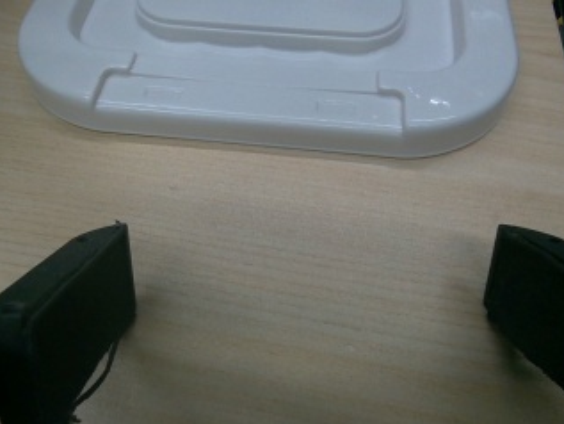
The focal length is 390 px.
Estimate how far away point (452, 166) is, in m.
0.119
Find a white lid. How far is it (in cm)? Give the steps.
Location: (271, 73)
Endpoints: (32, 79), (515, 79)
Apparent size = 515 - 32 = 483 px
True size: about 15.0 cm
Depth = focal length * true size / apparent size = 390 * 15.0 / 483 = 12.1 cm
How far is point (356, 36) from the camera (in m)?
0.131
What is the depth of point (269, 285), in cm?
10.3
